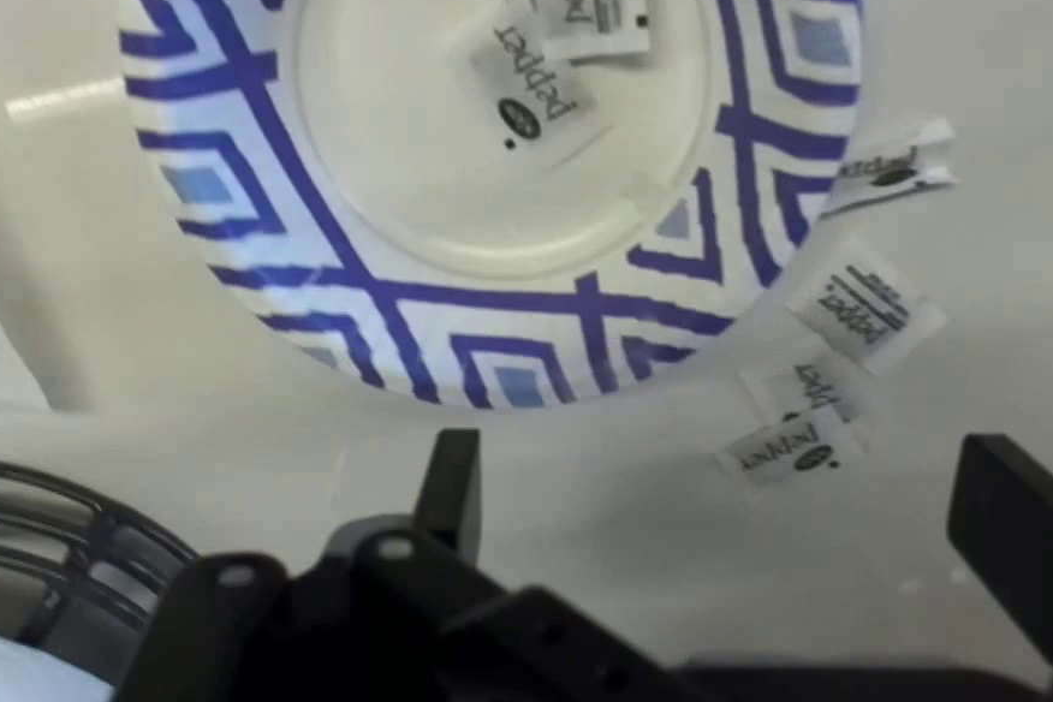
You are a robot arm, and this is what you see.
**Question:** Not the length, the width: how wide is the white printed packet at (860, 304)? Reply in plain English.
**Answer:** The white printed packet at (860, 304): about 1.0 in.

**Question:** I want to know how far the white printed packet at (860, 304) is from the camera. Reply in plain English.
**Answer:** Approximately 9.5 in.

